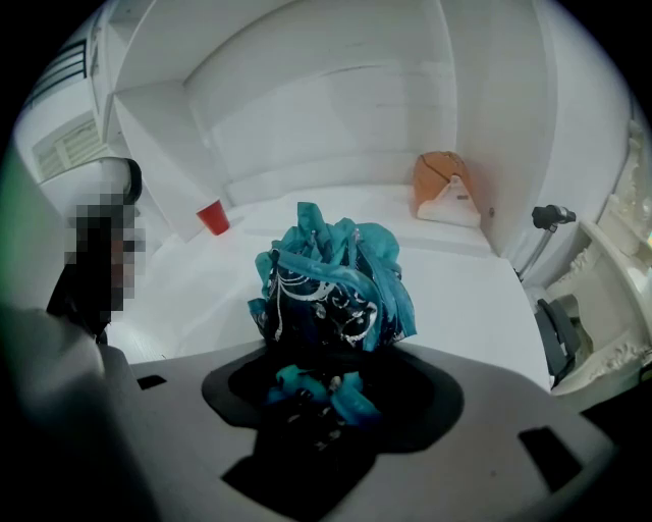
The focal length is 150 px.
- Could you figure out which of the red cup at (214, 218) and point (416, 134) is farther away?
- The red cup at (214, 218).
